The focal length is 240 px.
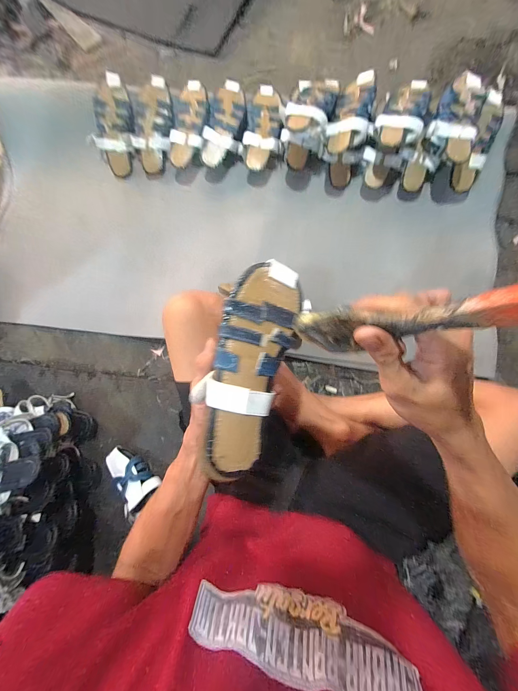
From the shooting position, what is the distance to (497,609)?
0.26 m

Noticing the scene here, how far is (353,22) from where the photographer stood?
732 mm

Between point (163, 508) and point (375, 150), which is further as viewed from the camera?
point (375, 150)

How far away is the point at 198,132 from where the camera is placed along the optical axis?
0.65 metres

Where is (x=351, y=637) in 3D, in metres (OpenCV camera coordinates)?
(0.082, 0.260, 0.218)

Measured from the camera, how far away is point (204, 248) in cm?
67.1

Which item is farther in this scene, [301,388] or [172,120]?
[172,120]

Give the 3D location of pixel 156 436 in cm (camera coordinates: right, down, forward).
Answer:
(-27.0, 23.7, 64.0)

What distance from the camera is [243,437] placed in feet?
0.78

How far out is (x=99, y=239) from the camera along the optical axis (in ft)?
2.34

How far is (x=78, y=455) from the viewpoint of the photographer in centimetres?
61.0

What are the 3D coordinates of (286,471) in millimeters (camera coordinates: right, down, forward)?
(47, 215, 418)

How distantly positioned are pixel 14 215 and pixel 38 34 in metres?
0.62

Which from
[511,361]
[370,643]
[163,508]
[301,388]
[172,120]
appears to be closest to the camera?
[370,643]

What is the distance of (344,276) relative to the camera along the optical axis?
2.071 ft

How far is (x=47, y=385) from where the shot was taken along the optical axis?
2.245 feet

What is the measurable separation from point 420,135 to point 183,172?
2.006ft

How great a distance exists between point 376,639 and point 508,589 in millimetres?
143

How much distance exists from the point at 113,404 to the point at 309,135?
87.0cm

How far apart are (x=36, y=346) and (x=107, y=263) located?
12.23 inches

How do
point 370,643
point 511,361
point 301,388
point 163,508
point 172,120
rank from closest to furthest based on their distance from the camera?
point 370,643 < point 163,508 < point 301,388 < point 511,361 < point 172,120

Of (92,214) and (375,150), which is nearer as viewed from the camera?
(375,150)

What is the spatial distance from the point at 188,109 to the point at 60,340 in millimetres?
723
